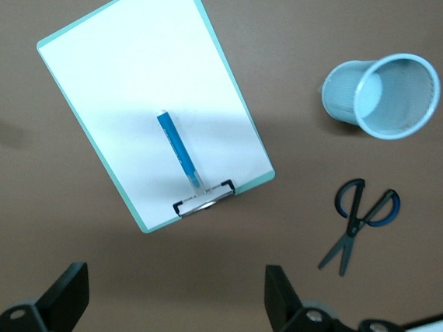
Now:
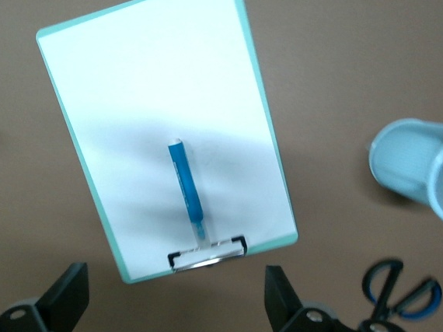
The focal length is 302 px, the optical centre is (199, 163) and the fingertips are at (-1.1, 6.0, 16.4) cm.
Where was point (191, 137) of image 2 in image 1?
[174, 107]
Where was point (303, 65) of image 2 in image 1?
[254, 32]
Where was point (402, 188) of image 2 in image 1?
[348, 117]
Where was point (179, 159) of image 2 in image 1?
[167, 126]
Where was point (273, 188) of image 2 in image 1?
[248, 137]
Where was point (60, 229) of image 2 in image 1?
[86, 202]
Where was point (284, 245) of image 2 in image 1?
[265, 181]
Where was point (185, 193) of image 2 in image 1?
[177, 152]
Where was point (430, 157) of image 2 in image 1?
[355, 88]
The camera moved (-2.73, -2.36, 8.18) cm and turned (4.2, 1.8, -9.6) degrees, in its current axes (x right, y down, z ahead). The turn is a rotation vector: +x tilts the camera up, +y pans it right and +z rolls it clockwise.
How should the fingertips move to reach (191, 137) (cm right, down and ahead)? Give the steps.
Same point in image 1: (174, 107)
Lens distortion: small
Without the rotation = (174, 107) rotated by (-4.2, -1.8, 9.6) degrees = (173, 125)
Shift in x = 173 - 191 = -18 px
Pixels from centre = 173 - 199 = -26 px
Depth = (focal length * move right - pixels from centre * move ahead) / shift = (302 * (-2.73) - (-26) * 8.18) / (-18) = (-824.46 - (-212.68)) / (-18) = -611.78 / (-18) = 34.0 cm
Right of the camera = (x - centre x) * depth / focal length = (191 - 199) * 34.0 / 302 = -0.9 cm
Down from the camera = (y - centre y) * depth / focal length = (137 - 163) * 34.0 / 302 = -2.9 cm
From the fingertips = (right, down, depth) - fingertips = (-0.9, -2.9, 34.0) - (-1.1, 6.0, 16.4) = (0.2, -8.9, 17.6) cm
Between the fingers? no
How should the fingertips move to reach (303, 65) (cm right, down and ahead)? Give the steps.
Same point in image 1: (254, 32)
Lens distortion: small
Without the rotation = (254, 32) rotated by (-4.2, -1.8, 9.6) degrees = (261, 68)
Shift in x = 261 - 303 = -42 px
Pixels from centre = 261 - 199 = 62 px
Depth = (focal length * move right - pixels from centre * move ahead) / shift = (302 * (-2.73) - 62 * 8.18) / (-42) = (-824.46 - 507.16) / (-42) = -1331.62 / (-42) = 31.7 cm
Right of the camera = (x - centre x) * depth / focal length = (303 - 199) * 31.7 / 302 = 10.9 cm
Down from the camera = (y - centre y) * depth / focal length = (65 - 163) * 31.7 / 302 = -10.3 cm
From the fingertips = (right, down, depth) - fingertips = (10.9, -10.3, 31.7) - (-1.1, 6.0, 16.4) = (12.0, -16.3, 15.3) cm
Between the fingers? no
